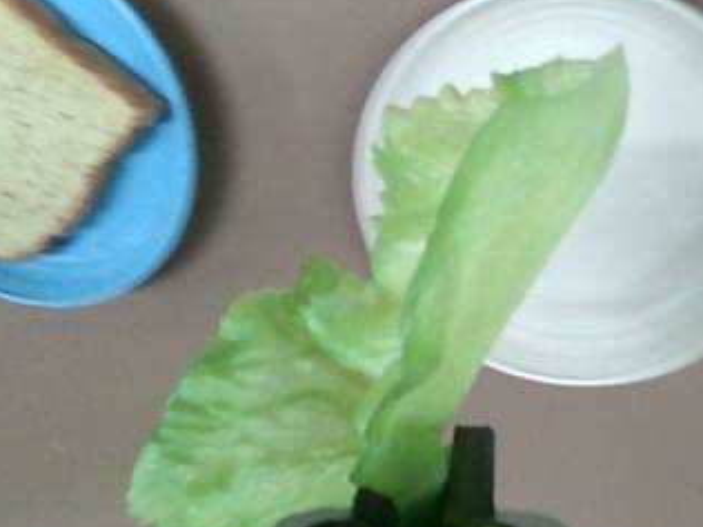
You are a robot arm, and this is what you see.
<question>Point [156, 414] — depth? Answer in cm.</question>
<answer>Looks like 54.4 centimetres.</answer>
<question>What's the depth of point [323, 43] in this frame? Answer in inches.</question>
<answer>It's roughly 16.0 inches from the lens.</answer>
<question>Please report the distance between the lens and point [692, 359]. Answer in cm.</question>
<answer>38.7 centimetres, roughly.</answer>
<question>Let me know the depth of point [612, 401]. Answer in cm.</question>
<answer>Roughly 44.5 centimetres.</answer>
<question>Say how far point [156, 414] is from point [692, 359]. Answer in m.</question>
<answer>Just about 0.315 metres.</answer>
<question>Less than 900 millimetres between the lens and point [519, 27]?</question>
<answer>yes</answer>
